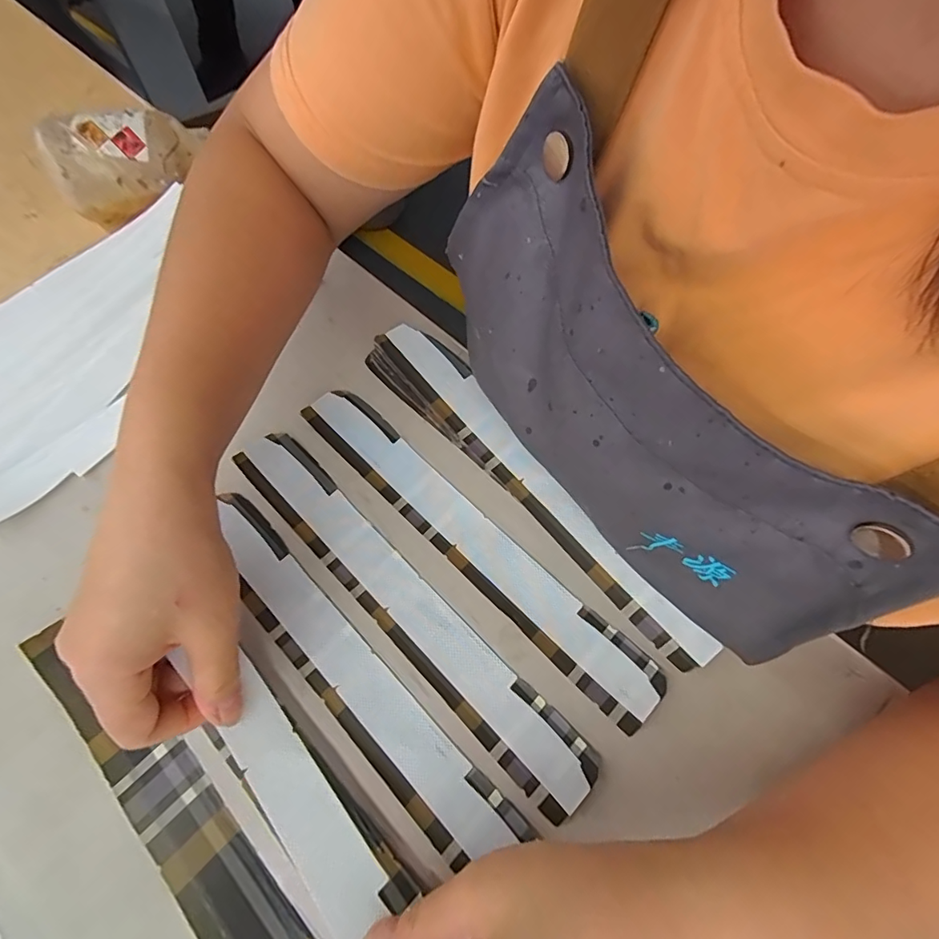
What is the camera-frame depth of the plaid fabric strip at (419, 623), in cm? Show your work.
Edges: (265, 440), (587, 796)
Real span across the line of sight ~ 26.6 cm
Span in the image = sqrt((587 - 265)**2 + (796 - 440)**2) = 480 px
Focal length ~ 490 px
Distance from the camera = focal length * real span / span in the image = 490 * 26.6 / 480 = 27.2 cm
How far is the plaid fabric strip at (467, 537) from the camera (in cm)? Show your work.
Edges: (326, 394), (655, 705)
Real span across the line of sight ~ 26.5 cm
Span in the image = sqrt((655 - 326)**2 + (705 - 394)**2) = 453 px
Distance from the camera = focal length * real span / span in the image = 490 * 26.5 / 453 = 28.7 cm
